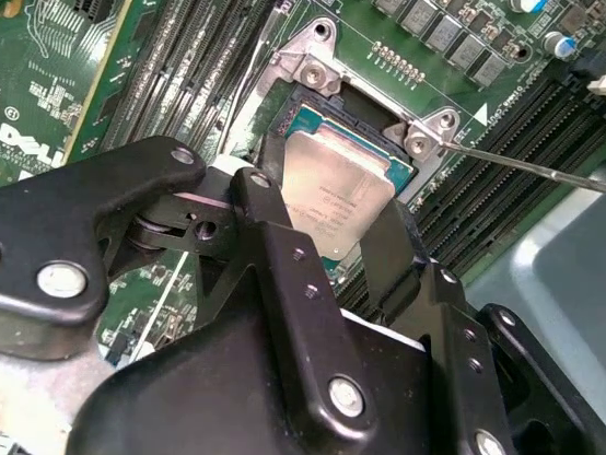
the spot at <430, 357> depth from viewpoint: 9 cm
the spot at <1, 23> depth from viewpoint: 14 cm
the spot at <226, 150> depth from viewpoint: 17 cm
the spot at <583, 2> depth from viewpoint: 14 cm
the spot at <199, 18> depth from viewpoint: 14 cm
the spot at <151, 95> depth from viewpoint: 15 cm
